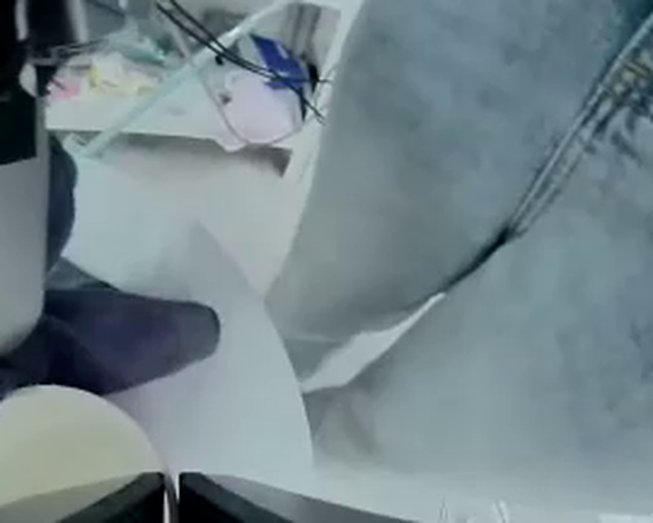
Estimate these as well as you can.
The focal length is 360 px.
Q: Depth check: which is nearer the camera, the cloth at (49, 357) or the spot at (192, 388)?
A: The cloth at (49, 357)
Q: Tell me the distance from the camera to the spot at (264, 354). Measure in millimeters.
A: 201 mm
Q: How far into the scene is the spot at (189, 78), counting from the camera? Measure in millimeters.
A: 1000 mm
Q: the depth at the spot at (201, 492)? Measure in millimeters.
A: 87 mm
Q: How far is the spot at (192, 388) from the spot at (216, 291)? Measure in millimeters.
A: 59 mm
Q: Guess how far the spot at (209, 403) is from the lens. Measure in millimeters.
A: 175 mm
